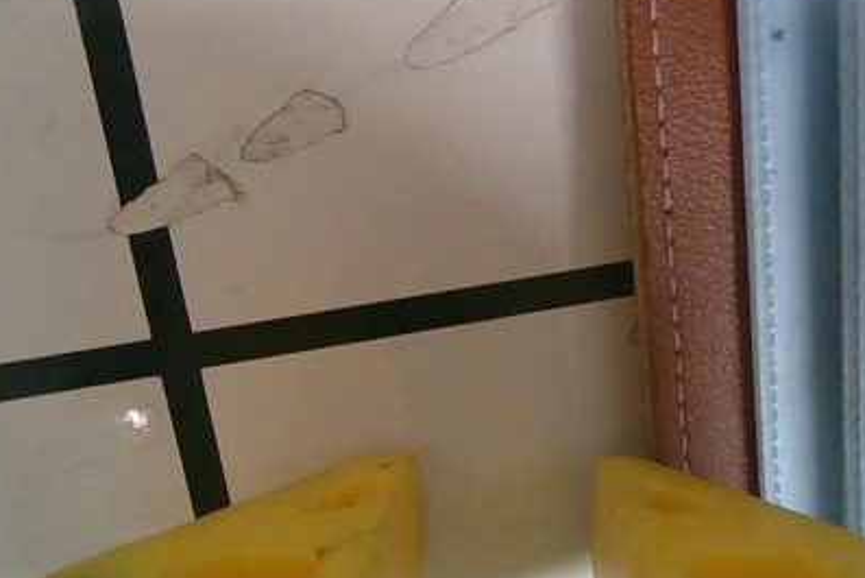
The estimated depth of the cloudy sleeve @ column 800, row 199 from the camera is eighty-one millimetres.
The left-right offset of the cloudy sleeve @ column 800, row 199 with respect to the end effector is twenty-seven millimetres right.
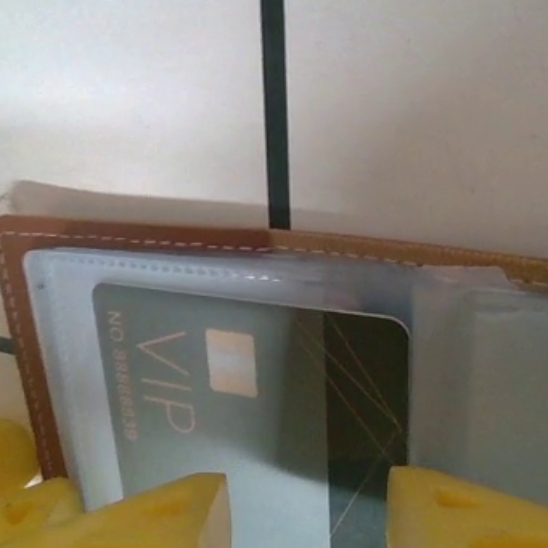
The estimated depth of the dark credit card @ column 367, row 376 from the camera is ninety-two millimetres.
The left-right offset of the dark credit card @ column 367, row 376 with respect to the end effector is nine millimetres right.
